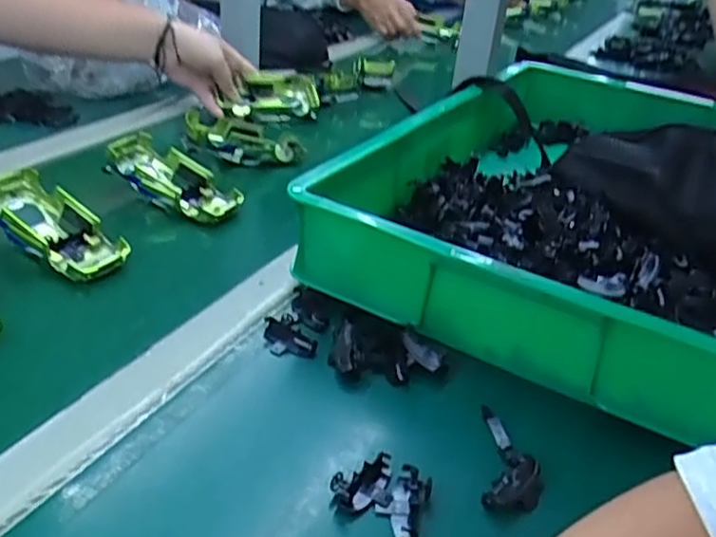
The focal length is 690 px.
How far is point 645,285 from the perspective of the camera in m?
0.537

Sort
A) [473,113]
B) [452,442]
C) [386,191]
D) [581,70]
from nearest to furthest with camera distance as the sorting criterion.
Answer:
[452,442] < [386,191] < [473,113] < [581,70]

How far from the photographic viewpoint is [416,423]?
42.2 centimetres

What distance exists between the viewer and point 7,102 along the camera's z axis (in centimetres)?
77.7

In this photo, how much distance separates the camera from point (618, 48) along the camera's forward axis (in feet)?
4.568

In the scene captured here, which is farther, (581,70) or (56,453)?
(581,70)

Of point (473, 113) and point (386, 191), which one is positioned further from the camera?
point (473, 113)

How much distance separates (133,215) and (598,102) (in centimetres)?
58.6

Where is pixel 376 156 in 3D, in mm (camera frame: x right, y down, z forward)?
(16, -97, 594)

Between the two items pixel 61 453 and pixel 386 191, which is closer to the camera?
pixel 61 453

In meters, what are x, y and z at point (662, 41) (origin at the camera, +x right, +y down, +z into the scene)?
(0.668, -0.499, 1.507)

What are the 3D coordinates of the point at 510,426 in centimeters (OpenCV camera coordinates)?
(9.4, 9.8, 42.4)

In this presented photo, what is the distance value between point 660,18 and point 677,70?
1.457 feet

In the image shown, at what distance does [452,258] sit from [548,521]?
0.539 ft

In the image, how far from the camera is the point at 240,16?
973 mm

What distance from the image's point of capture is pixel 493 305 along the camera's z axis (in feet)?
1.457

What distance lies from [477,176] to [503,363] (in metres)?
0.282

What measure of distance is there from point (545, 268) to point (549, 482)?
199 millimetres

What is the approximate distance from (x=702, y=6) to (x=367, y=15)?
3.444 ft

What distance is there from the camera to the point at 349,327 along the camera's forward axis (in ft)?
1.544

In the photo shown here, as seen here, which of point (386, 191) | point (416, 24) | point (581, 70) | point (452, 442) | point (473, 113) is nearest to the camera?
point (452, 442)

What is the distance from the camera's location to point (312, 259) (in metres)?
0.512

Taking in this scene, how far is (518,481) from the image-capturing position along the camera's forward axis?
37.6 centimetres
